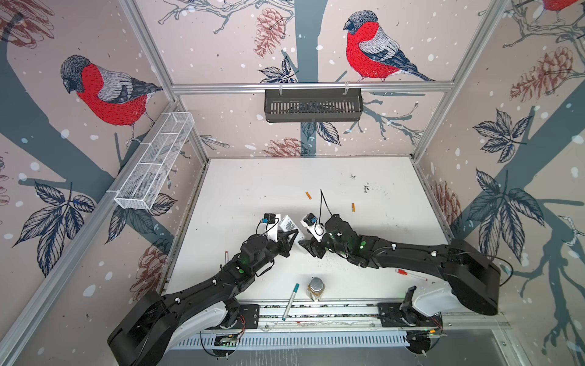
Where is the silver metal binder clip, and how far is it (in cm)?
(316, 286), 70.7 cm
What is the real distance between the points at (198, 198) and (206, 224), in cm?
16.4
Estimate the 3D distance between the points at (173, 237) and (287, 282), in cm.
56.4
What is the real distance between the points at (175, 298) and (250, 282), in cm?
21.7
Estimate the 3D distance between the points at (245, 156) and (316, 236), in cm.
74.9
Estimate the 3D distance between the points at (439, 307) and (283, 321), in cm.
47.1
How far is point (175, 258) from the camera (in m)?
0.901
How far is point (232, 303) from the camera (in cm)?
65.5
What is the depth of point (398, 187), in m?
1.111
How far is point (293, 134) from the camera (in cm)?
119.2
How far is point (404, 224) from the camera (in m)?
0.956
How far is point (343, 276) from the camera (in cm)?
84.3
